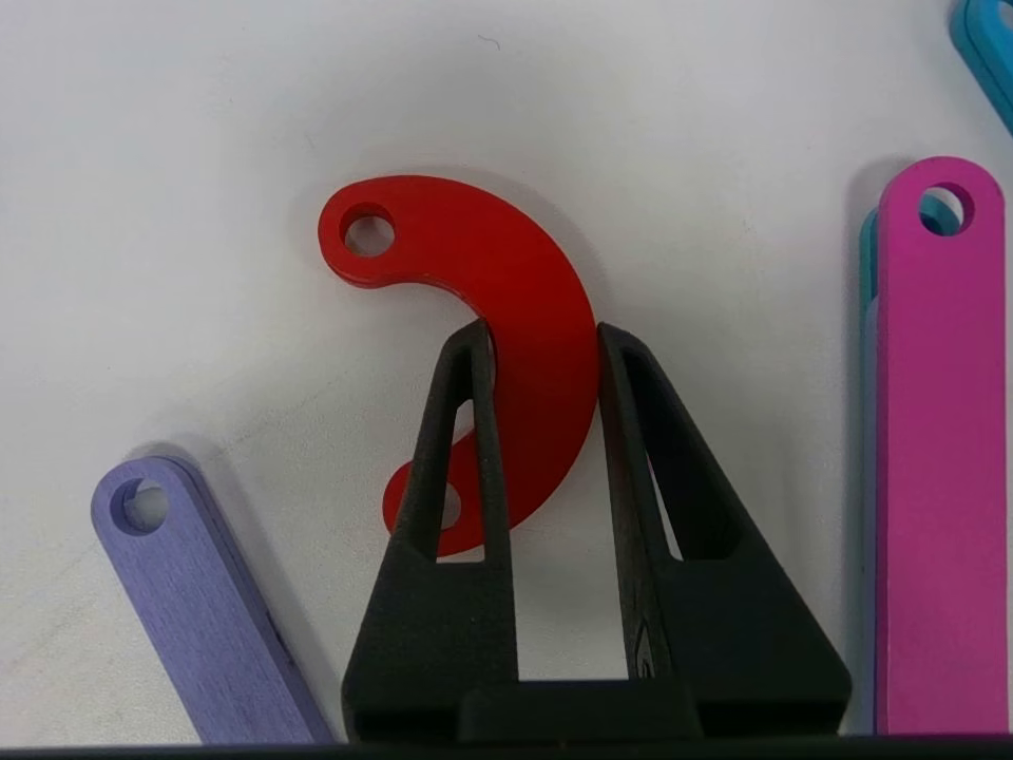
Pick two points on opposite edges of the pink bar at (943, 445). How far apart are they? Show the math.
Actual size ≈ 2.1 cm
Edge pixels: (877, 445), (1005, 445)
Size in pixels = 1005 − 877 = 128 px
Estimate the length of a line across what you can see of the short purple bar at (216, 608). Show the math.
Actual size ≈ 2.0 cm
Edge pixels: (151, 641), (258, 587)
Size in pixels = √((258 − 151)² + (641 − 587)²) = 120 px
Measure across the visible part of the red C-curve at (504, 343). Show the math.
Actual size ≈ 5.9 cm
Edge pixels: (388, 176), (579, 450)
Size in pixels = √((579 − 388)² + (450 − 176)²) = 334 px
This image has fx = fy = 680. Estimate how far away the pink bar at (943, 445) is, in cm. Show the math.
Distance from the camera = focal length × actual size ÷ size in pixels = 680 × 2.1 ÷ 128 = 11.2 cm
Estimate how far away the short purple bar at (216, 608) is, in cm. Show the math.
Distance from the camera = focal length × actual size ÷ size in pixels = 680 × 2.0 ÷ 120 = 11.3 cm
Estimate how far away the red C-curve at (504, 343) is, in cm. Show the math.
Distance from the camera = focal length × actual size ÷ size in pixels = 680 × 5.9 ÷ 334 = 12.0 cm
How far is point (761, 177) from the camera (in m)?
0.128
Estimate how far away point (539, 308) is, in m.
0.116
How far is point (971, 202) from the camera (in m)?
0.115
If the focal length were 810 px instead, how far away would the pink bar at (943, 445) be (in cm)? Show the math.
Distance from the camera = focal length × actual size ÷ size in pixels = 810 × 2.1 ÷ 128 = 13.3 cm
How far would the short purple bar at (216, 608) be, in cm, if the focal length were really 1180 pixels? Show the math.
Distance from the camera = focal length × actual size ÷ size in pixels = 1180 × 2.0 ÷ 120 = 19.7 cm
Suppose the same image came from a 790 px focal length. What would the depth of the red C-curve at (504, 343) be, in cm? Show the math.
Distance from the camera = focal length × actual size ÷ size in pixels = 790 × 5.9 ÷ 334 = 14.0 cm
